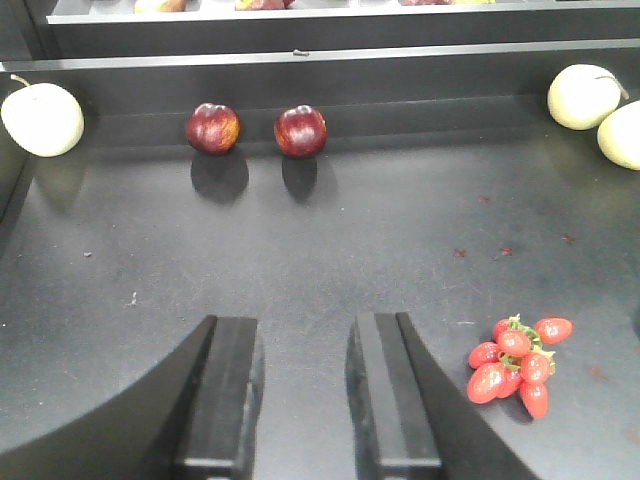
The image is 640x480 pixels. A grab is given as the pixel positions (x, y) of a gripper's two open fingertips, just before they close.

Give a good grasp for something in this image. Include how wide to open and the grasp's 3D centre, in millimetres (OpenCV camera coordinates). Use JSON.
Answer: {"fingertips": [[468, 336], [573, 378]], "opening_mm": 81, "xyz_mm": [168, 110, 394]}

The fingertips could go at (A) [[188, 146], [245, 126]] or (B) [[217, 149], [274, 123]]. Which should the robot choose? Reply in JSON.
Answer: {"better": "A", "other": "slips"}

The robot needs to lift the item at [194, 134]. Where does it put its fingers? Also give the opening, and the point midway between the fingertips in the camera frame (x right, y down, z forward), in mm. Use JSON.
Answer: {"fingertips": [[179, 139], [247, 130]], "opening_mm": 82, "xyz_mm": [-115, -102, 600]}

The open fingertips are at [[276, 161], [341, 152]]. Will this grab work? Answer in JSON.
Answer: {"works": false, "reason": "misses"}

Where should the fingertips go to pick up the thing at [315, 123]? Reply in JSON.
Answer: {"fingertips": [[269, 142], [332, 132]]}

